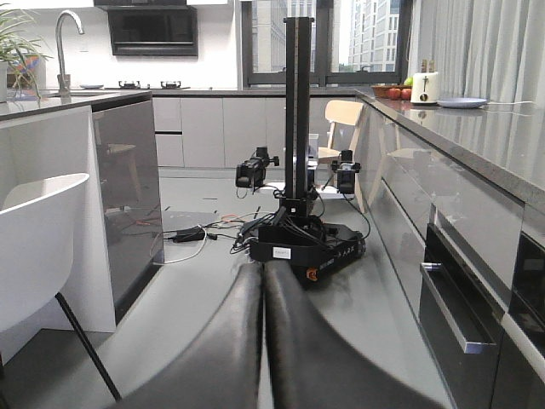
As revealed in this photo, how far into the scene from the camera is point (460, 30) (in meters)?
2.973

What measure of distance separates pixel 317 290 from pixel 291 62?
1083 millimetres

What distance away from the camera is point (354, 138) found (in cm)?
293.8

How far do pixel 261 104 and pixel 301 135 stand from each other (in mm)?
1905

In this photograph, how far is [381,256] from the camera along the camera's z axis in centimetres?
235.8

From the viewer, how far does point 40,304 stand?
3.430 ft

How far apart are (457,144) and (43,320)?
1.683 meters

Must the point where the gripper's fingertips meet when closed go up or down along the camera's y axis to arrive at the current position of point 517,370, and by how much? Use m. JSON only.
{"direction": "down", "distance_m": 0.333}

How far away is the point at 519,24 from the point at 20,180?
2.374m

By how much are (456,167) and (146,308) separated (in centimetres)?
141.3

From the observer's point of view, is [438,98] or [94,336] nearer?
[94,336]

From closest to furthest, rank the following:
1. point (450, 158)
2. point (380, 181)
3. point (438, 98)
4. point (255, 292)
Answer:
point (255, 292) < point (450, 158) < point (438, 98) < point (380, 181)

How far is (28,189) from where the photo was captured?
1284mm

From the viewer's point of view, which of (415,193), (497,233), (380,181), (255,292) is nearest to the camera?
(255,292)

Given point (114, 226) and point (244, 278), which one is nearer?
point (244, 278)

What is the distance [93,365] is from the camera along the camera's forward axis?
1525 mm

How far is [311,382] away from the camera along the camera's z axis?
2.49 inches

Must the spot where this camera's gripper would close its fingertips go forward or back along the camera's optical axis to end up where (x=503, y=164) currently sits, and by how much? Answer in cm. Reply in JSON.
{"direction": "forward", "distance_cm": 76.3}

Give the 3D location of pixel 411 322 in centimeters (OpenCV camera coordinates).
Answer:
(61.7, 56.7, 175.6)

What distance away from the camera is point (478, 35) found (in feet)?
8.706

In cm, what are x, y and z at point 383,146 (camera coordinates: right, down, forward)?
(64.8, -20.8, 226.3)

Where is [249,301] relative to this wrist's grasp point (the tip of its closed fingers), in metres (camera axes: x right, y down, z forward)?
(-0.003, -0.005, -0.028)

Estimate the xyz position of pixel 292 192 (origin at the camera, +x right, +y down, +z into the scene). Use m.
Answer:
(0.152, 0.033, 2.146)

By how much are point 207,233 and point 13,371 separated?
4.467 ft

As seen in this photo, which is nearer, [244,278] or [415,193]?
[244,278]

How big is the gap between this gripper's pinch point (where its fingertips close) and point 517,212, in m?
0.851

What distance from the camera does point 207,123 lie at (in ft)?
13.248
